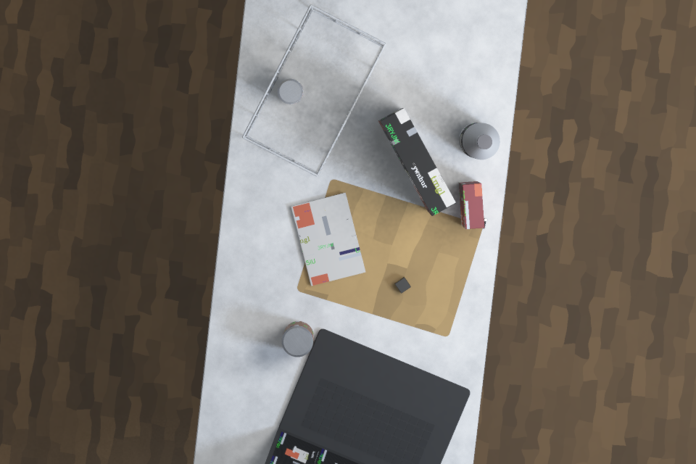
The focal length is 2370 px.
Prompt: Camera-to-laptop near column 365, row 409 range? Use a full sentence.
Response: From the viewpoint of this photo, the laptop near column 365, row 409 is 5.08 m away.

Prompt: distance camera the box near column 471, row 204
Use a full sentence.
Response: The box near column 471, row 204 appears at a camera distance of 4.91 m.

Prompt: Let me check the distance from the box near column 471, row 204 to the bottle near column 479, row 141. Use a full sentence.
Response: The direct distance between the box near column 471, row 204 and the bottle near column 479, row 141 works out to 0.19 m.

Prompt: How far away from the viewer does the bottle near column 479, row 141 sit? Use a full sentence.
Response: The z-distance from the camera to the bottle near column 479, row 141 is 4.77 m.

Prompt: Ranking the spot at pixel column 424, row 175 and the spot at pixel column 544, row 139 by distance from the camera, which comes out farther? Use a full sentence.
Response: Given the spot at pixel column 424, row 175 and the spot at pixel column 544, row 139, the farther one from the lens is the spot at pixel column 544, row 139.

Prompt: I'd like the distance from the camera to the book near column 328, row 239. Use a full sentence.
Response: The range from the camera to the book near column 328, row 239 is 5.07 m.

